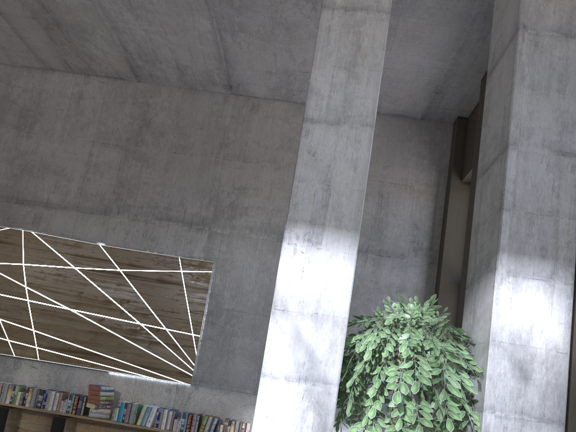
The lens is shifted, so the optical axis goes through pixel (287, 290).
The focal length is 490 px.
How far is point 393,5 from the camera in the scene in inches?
181

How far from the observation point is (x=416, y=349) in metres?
2.49

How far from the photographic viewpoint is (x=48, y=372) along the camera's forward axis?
5981 mm

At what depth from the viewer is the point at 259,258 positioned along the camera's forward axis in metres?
6.15

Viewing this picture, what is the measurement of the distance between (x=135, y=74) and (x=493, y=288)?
5658mm

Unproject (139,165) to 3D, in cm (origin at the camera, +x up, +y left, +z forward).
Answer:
(163, 193, 640)

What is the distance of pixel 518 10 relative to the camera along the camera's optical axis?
2877mm

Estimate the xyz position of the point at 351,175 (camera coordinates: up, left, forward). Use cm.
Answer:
(64, -35, 272)

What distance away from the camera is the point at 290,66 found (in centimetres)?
574

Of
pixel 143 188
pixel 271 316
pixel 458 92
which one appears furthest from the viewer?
pixel 143 188

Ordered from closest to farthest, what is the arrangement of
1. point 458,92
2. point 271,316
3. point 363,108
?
1. point 271,316
2. point 363,108
3. point 458,92

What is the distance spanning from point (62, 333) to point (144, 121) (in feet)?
9.60

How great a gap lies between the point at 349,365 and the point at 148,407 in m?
3.57

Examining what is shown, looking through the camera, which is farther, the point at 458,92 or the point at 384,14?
the point at 458,92

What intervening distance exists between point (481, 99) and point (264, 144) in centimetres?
263

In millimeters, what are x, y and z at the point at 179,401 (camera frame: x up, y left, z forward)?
(-1331, 1299, 5885)

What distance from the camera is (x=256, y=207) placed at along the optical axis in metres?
6.27

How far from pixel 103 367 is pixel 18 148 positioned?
3139mm

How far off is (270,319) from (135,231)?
4.19m

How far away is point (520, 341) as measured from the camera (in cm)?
254

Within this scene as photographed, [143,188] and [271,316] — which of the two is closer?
[271,316]

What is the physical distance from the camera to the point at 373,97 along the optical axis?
9.18 feet

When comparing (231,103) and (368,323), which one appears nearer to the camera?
(368,323)
